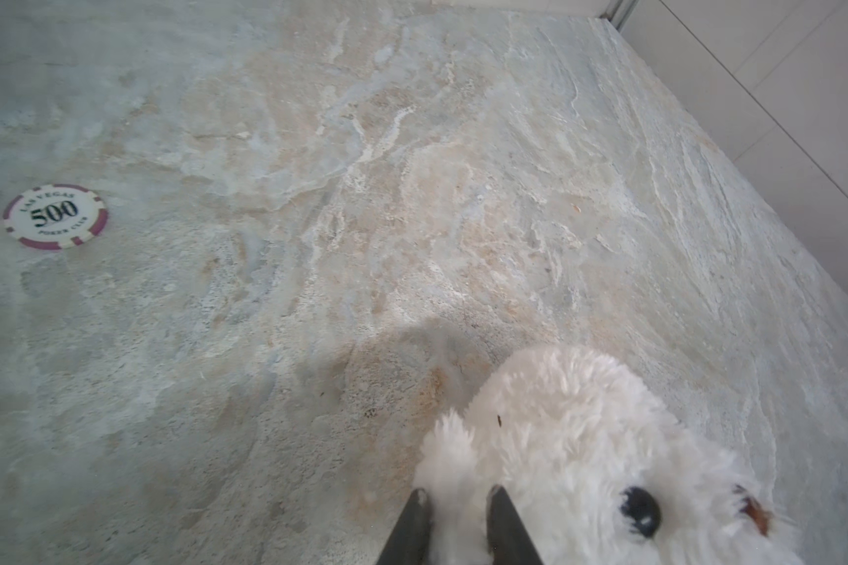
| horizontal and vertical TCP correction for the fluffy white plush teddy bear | Right: 0.065 m and down: 0.020 m. |
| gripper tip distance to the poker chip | 0.257 m. |
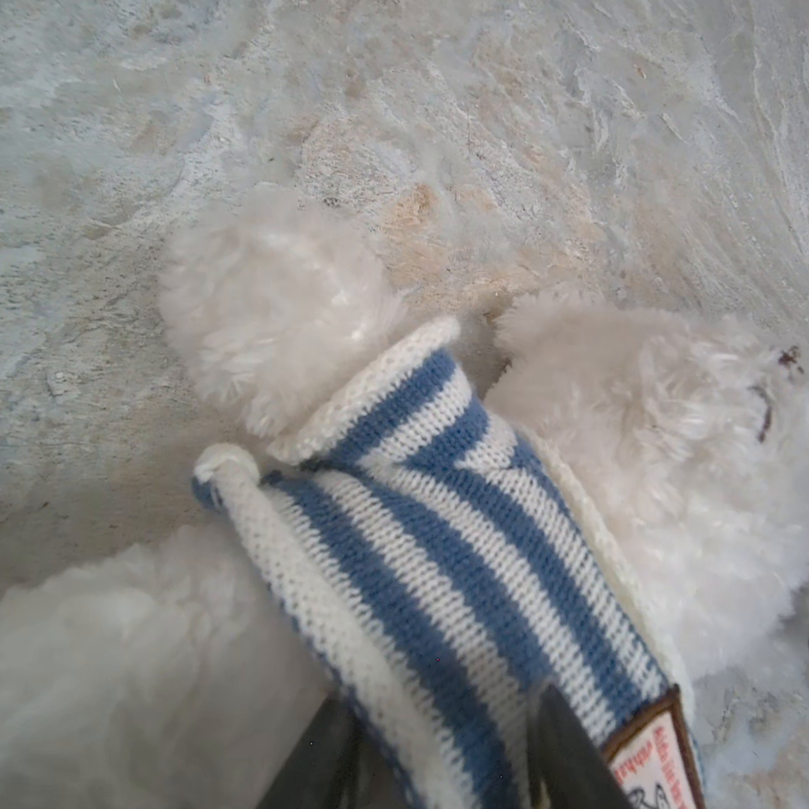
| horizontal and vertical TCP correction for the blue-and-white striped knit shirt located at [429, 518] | Left: 0.001 m and up: 0.024 m. |
